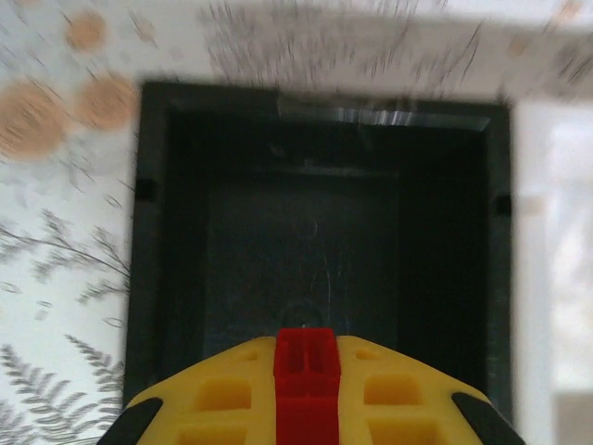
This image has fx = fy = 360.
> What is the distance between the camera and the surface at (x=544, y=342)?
The camera sees the surface at (x=544, y=342) at a depth of 0.193 metres.
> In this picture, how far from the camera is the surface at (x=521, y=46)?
The distance between the lens and the surface at (x=521, y=46) is 0.204 metres.
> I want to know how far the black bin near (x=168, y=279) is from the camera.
The camera's distance to the black bin near (x=168, y=279) comes out to 0.118 metres.
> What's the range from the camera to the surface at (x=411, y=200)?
The camera sees the surface at (x=411, y=200) at a depth of 0.176 metres.
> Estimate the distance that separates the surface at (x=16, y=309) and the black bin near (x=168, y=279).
The real-world distance between the surface at (x=16, y=309) and the black bin near (x=168, y=279) is approximately 0.112 metres.
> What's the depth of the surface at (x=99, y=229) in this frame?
Seen from the camera, the surface at (x=99, y=229) lies at a depth of 0.178 metres.
